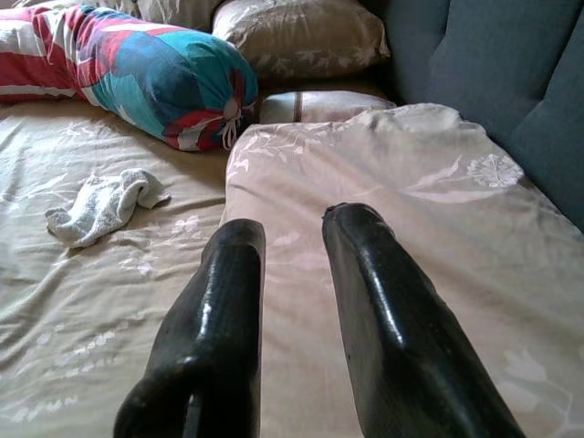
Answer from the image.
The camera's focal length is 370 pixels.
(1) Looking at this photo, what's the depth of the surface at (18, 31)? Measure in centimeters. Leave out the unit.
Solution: 73.8
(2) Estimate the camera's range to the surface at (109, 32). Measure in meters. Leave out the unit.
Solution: 0.629
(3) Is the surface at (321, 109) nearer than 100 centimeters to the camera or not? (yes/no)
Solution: Yes
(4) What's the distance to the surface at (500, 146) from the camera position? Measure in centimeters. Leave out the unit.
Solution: 43.0
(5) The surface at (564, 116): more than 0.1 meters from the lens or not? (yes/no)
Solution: Yes
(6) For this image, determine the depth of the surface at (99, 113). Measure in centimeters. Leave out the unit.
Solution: 75.1
